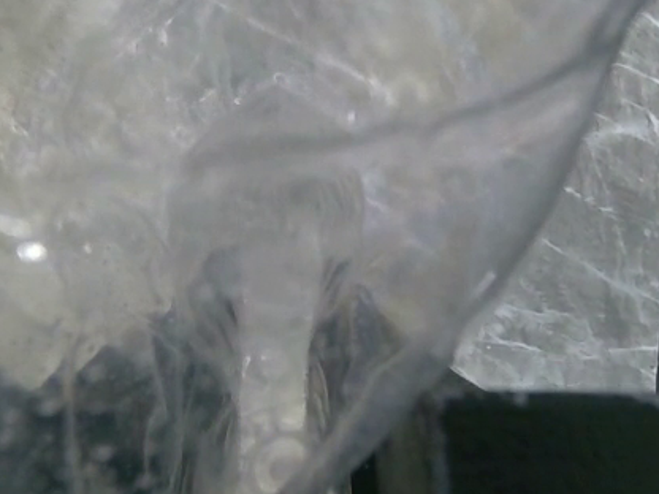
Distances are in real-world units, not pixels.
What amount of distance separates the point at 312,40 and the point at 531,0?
4.00 inches

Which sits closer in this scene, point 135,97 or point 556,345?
point 556,345

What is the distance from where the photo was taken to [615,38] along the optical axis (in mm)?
267

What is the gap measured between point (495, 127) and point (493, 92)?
1.6cm

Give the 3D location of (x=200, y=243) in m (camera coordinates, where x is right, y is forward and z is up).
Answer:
(-0.060, 0.285, 0.002)

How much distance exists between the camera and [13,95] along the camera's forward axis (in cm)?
31.5

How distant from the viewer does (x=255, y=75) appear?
0.293m

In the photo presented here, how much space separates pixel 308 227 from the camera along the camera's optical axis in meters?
0.278

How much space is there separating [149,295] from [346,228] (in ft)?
0.314

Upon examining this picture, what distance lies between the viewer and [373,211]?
0.274m

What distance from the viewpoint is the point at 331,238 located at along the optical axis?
27.6cm

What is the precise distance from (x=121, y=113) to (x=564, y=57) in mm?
211

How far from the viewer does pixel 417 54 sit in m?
0.280

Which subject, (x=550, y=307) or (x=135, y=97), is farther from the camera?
(x=135, y=97)

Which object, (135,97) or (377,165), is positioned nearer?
(377,165)

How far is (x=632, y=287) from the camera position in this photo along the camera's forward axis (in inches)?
9.96

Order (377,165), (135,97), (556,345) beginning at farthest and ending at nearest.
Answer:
(135,97)
(377,165)
(556,345)

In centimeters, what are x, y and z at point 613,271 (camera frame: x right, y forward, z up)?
(11.5, 25.5, -1.0)

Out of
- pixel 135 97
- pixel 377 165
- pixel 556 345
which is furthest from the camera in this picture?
pixel 135 97

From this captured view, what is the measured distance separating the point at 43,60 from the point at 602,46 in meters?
0.274

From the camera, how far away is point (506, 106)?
27.0 centimetres

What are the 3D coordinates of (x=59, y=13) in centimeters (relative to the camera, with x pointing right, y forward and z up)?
(-14.4, 31.5, 12.4)

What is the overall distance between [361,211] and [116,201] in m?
0.119
